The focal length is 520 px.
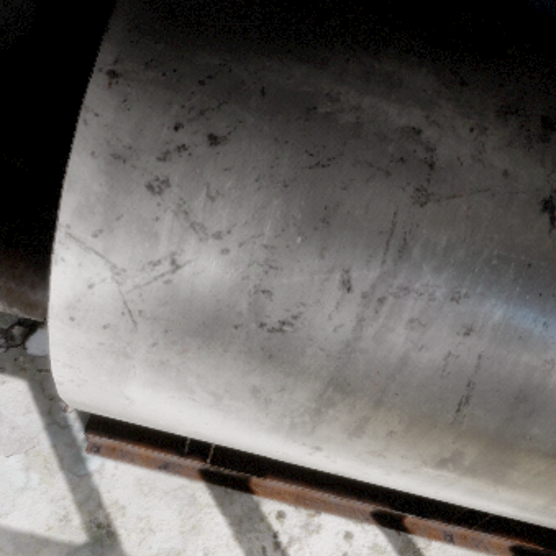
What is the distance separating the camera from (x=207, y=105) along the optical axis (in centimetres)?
227

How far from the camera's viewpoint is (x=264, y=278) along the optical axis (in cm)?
241

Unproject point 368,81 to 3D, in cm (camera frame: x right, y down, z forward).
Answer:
(41, -92, 235)

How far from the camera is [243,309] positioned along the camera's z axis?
2463 mm

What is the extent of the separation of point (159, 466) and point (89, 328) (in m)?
2.32

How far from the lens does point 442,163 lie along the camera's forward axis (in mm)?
2348

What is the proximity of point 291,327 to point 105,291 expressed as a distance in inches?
35.0

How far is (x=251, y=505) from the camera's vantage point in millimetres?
4517

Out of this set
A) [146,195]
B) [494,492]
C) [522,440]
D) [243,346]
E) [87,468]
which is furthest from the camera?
[87,468]

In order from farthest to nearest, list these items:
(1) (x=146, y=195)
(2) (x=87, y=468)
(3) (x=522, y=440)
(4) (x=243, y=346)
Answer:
(2) (x=87, y=468) > (3) (x=522, y=440) > (4) (x=243, y=346) > (1) (x=146, y=195)

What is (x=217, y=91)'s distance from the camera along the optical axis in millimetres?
2276

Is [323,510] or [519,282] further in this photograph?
[323,510]

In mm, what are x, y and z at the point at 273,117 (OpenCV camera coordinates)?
(-25, -731, 2293)

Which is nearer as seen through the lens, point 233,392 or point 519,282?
point 519,282

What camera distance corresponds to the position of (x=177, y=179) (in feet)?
7.51

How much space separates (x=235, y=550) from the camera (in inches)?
169

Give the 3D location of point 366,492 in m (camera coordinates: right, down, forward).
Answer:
(0.69, 1.67, 4.41)

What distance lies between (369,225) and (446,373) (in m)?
0.81

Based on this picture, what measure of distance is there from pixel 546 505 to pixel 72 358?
274 centimetres

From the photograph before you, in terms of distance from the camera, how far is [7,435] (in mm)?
4410

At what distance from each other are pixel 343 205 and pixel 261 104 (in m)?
0.59

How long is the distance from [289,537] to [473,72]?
3707mm

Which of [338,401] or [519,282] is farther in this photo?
[338,401]
